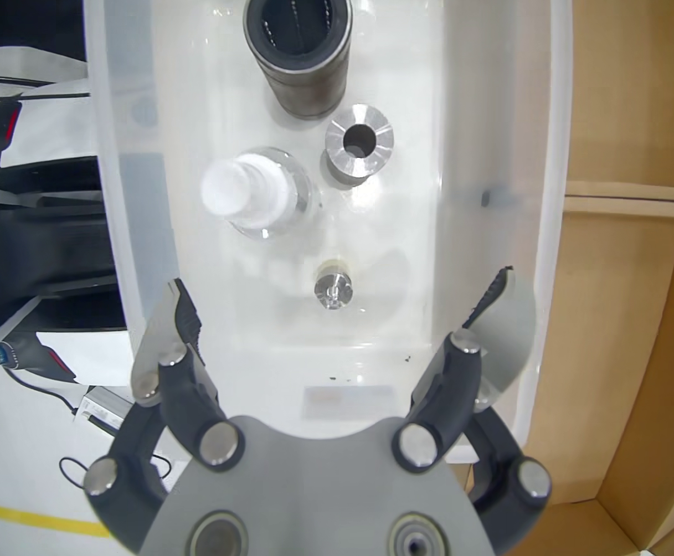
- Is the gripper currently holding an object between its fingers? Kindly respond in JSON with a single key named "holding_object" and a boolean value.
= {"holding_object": false}
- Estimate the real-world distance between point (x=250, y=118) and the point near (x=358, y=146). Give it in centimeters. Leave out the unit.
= 9
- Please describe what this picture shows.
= A two-fingered robotic gripper is positioned over a pale plastic bin that holds a bottle with a white top and several metallic cylindrical objects.
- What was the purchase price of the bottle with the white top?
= The photo cannot show its price.
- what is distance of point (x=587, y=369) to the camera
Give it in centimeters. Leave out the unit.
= 24
